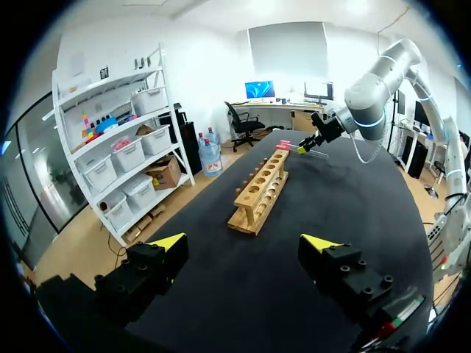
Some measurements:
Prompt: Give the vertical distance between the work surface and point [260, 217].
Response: It's 16 mm up.

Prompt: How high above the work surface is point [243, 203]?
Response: It's 83 mm up.

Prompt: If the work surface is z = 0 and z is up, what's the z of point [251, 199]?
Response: Its height is 83 mm.

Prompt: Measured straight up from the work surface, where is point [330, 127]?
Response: Its height is 136 mm.

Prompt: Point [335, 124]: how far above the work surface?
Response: It's 151 mm up.

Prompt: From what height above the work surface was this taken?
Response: It's 261 mm up.

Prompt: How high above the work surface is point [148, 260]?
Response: Its height is 199 mm.

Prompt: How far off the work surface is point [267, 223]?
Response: It's 0 mm up.

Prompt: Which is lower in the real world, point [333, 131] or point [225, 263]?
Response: It's point [225, 263].

